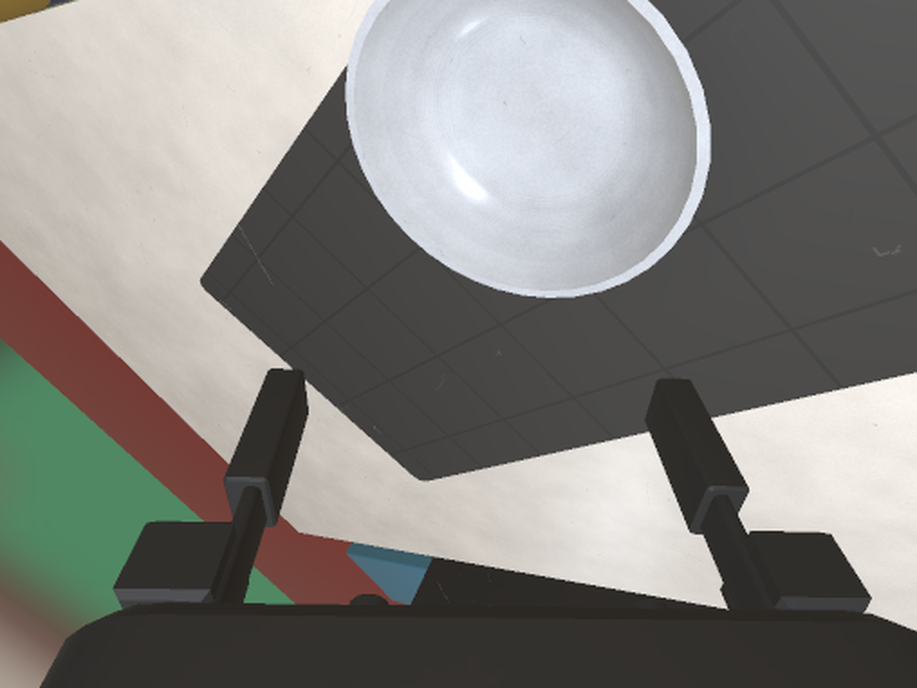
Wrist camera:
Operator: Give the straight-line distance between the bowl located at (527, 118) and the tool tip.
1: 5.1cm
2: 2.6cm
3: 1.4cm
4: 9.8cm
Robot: 4
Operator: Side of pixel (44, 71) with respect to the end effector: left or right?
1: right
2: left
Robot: 2
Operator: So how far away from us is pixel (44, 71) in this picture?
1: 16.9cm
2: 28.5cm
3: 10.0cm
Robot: 2
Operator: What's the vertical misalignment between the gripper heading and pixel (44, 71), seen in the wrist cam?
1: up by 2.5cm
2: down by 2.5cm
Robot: 1
